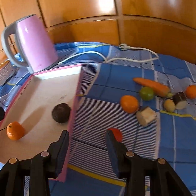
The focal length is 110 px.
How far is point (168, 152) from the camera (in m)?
0.134
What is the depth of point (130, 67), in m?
0.304
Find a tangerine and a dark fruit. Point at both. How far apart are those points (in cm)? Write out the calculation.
Tangerine: at (15, 130), depth ≈ 18.5 cm
Dark fruit: at (61, 113), depth ≈ 20.4 cm
Difference across the image ≈ 10.5 cm
Depth difference = 20.4 − 18.5 = 1.9 cm
Straight-line distance = √(difference across the image² + depth difference²) = √(10.5² + 1.9²) = 10.7 cm
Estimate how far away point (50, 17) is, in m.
0.414
